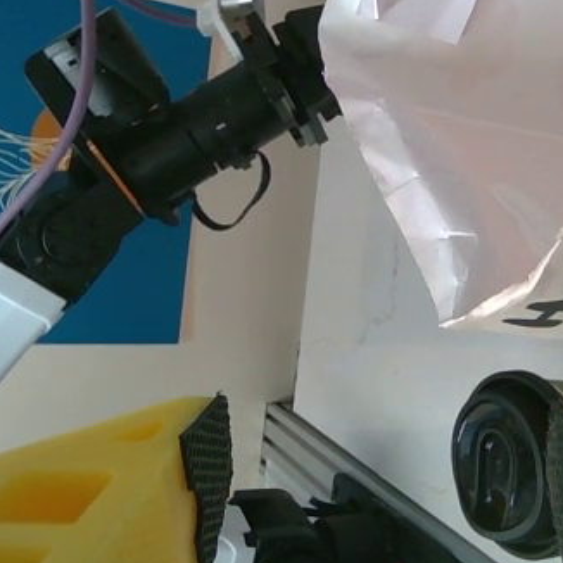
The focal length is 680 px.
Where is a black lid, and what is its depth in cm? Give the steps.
Location: (499, 434)
Edges: (504, 548), (506, 373)
Size in pixels = sqrt((506 - 504)^2 + (548 - 373)^2) = 175 px
Actual size ≈ 8.1 cm
Depth = focal length * actual size / size in pixels = 680 * 8.1 / 175 = 31.5 cm
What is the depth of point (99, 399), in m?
0.78
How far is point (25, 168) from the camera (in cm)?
74.4
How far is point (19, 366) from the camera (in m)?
0.74
